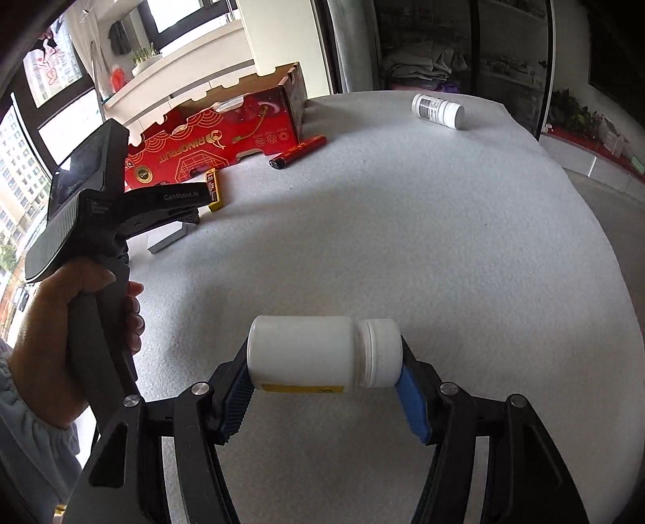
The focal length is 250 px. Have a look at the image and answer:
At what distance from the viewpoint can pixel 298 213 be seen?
0.21 metres

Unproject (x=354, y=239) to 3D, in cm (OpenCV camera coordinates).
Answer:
(2.1, -2.7, 18.0)

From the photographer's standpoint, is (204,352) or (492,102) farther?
(492,102)

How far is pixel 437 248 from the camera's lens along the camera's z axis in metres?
0.16

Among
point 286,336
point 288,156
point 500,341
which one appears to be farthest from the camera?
point 288,156

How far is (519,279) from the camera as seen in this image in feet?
0.45

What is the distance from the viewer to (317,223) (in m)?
0.20

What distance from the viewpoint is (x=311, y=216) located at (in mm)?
203

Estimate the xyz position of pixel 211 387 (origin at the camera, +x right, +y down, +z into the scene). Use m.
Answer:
(-0.039, 0.038, 0.072)

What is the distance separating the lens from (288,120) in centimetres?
24.9

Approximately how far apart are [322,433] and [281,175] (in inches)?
9.45

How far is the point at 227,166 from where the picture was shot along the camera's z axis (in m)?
0.29

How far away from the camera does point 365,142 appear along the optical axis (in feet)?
0.87

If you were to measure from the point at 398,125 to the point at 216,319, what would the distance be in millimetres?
316

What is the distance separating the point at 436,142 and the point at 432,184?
0.309 ft

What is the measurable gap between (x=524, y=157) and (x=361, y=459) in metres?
0.36

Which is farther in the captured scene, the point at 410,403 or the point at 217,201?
the point at 217,201

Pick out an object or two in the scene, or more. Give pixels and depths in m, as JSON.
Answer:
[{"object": "white bottle", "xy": [323, 353], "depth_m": 0.090}]
